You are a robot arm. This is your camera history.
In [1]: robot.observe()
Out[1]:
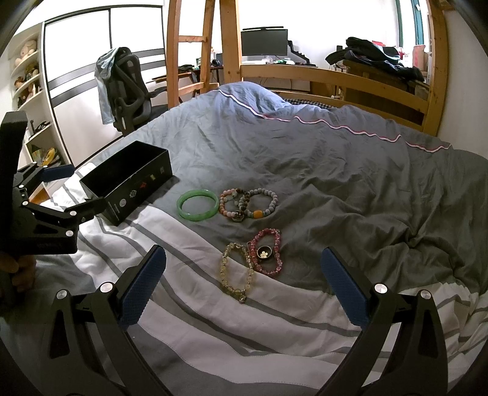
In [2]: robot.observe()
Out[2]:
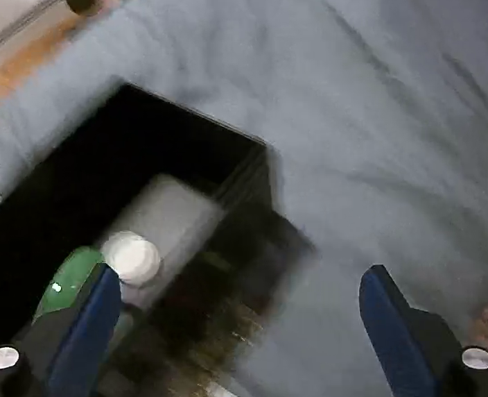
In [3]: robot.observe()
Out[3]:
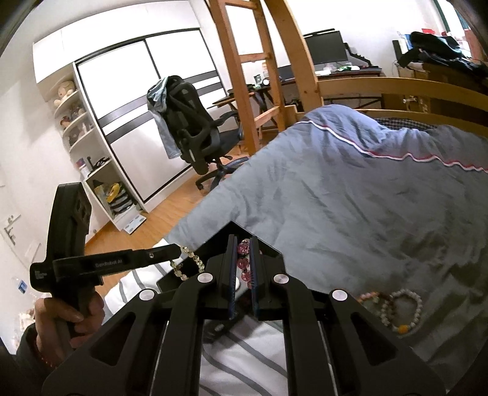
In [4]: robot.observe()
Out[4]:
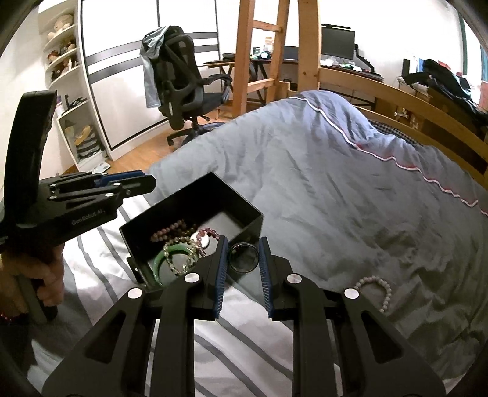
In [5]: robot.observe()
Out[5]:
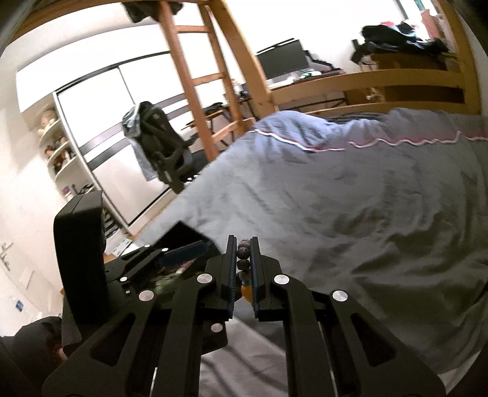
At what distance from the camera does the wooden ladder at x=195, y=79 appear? About 0.642 meters
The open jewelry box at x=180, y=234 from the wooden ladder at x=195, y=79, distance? About 0.616 meters
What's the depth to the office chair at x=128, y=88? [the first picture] About 1.121 meters
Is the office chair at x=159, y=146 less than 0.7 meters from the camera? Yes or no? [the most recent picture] No
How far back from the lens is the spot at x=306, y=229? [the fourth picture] About 0.294 meters
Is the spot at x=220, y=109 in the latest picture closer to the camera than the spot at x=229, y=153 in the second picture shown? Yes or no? No
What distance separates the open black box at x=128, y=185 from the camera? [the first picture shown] About 0.290 meters
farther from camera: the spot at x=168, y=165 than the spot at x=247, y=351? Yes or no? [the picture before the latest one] Yes
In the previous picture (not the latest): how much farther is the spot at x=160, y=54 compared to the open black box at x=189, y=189 About 0.629 meters
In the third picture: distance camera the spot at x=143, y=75 About 1.563 meters
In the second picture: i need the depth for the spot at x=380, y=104 About 0.286 meters
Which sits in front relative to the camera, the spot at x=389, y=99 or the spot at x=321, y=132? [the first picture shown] The spot at x=321, y=132
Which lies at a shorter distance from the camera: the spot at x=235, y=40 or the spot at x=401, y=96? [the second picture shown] The spot at x=401, y=96
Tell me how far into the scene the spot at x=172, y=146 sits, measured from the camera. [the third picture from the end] About 1.344 meters
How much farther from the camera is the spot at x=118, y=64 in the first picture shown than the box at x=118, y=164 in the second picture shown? 0.637 meters
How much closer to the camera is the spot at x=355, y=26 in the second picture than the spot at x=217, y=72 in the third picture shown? 1.968 meters
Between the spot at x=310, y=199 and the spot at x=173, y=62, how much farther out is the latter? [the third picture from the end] About 1.412 meters
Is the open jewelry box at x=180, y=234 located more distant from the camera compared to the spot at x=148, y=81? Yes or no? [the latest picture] No
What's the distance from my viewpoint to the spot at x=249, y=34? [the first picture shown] About 1.445 meters
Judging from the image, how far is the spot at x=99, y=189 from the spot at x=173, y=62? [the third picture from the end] About 1.766 meters
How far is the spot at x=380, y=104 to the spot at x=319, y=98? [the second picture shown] About 0.046 meters
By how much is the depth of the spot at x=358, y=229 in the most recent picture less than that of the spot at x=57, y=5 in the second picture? 1.606 meters
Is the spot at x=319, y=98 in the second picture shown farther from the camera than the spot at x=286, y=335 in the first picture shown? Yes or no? Yes
